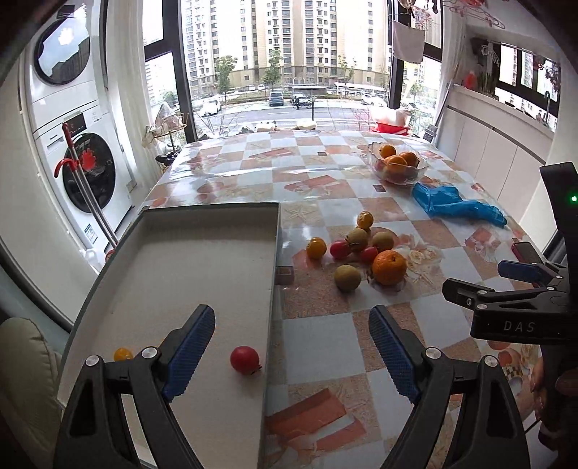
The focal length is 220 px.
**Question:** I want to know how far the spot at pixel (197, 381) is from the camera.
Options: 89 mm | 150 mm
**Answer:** 150 mm

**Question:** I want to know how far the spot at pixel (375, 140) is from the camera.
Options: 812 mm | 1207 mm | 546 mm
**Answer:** 546 mm

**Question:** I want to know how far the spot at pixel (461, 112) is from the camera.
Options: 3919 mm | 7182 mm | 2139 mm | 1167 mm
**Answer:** 1167 mm

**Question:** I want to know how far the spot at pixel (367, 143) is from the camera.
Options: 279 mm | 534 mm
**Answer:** 534 mm

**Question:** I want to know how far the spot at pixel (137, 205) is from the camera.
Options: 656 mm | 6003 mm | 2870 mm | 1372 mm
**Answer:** 1372 mm

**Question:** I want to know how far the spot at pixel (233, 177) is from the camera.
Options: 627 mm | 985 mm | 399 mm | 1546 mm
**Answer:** 399 mm

